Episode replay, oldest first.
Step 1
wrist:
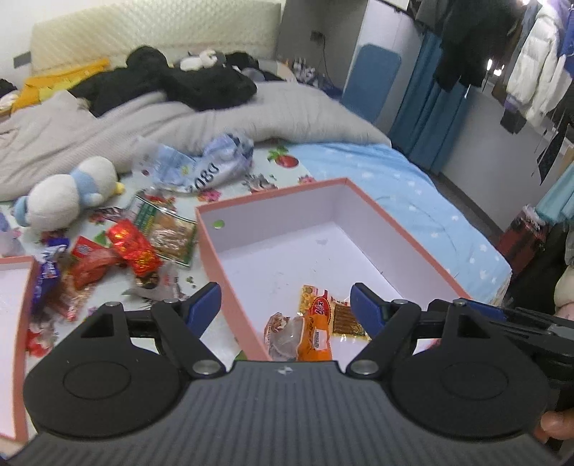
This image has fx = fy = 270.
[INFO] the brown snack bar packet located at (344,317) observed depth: 0.420 meters
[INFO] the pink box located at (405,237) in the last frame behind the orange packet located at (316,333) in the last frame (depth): 0.057 meters
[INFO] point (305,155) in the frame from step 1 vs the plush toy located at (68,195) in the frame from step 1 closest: the plush toy located at (68,195) in the frame from step 1
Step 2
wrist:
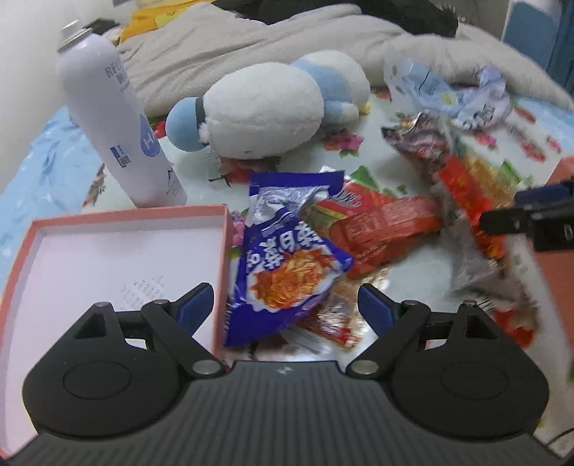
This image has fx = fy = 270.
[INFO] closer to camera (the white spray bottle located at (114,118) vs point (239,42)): the white spray bottle located at (114,118)
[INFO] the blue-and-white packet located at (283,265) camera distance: 0.201 meters
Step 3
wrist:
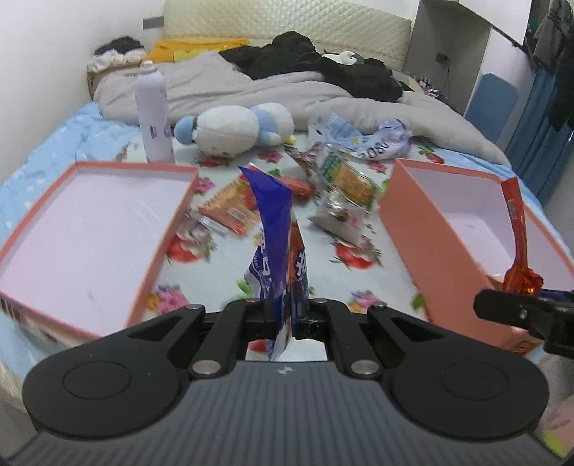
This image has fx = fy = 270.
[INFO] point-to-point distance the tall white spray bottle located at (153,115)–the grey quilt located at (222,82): 0.490 meters
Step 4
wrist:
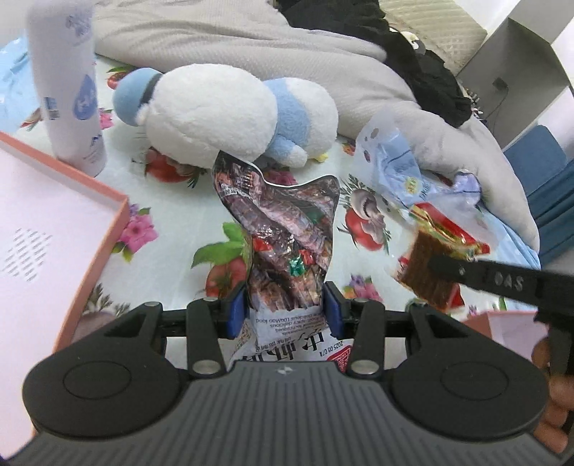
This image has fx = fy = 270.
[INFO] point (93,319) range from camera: 0.175 meters
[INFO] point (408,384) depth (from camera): 0.050 meters
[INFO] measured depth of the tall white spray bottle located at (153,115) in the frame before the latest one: 0.410 meters
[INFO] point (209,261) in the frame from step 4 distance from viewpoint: 0.247 meters
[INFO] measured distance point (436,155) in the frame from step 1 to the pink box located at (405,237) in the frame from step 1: 2.086 meters
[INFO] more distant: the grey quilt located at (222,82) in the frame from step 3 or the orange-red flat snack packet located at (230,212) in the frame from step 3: the grey quilt
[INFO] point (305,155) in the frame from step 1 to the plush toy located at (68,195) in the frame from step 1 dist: 0.651 meters
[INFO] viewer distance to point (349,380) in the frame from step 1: 0.054 meters
